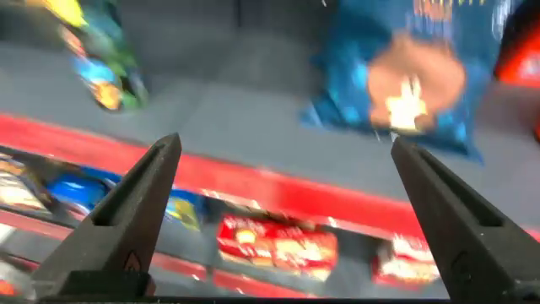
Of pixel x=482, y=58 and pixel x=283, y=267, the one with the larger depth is pixel x=283, y=267.
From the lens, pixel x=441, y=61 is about 24.2 cm away.
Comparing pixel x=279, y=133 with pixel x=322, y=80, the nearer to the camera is pixel x=279, y=133.
